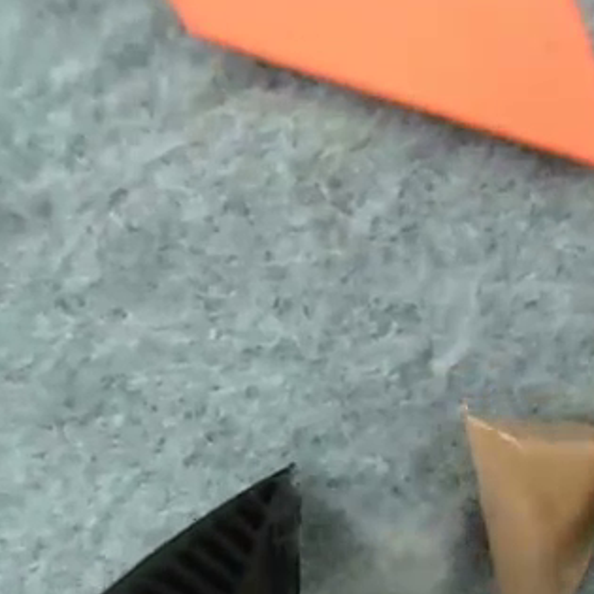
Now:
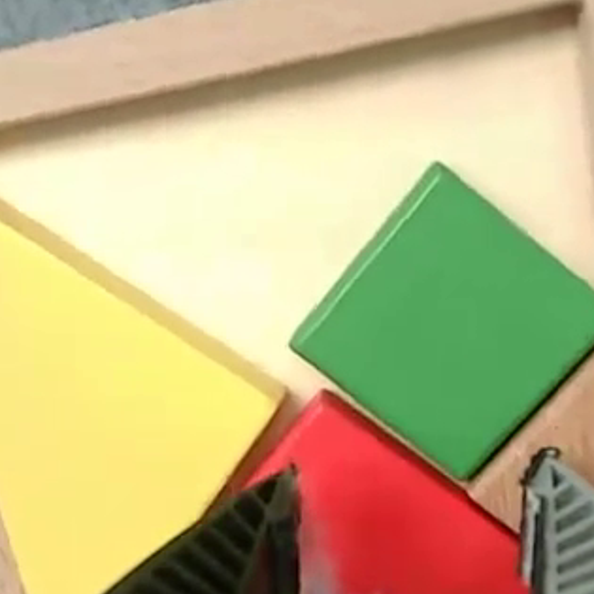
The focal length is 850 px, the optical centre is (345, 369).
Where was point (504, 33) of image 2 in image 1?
out of view
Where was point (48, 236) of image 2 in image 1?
out of view
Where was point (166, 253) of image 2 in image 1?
out of view
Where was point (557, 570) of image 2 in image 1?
on the gripper
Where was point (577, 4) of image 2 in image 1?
out of view
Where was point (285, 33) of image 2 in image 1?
out of view
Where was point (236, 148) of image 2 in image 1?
out of view
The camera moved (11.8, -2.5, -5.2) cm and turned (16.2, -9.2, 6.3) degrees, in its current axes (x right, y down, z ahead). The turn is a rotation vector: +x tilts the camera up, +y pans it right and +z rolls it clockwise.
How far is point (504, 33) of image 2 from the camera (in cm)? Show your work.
Same point in image 1: out of view, so can't triangulate
Estimated depth ≈ 12.1 cm
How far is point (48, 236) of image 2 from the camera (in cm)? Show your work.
Same point in image 1: out of view, so can't triangulate
Estimated depth ≈ 13.0 cm
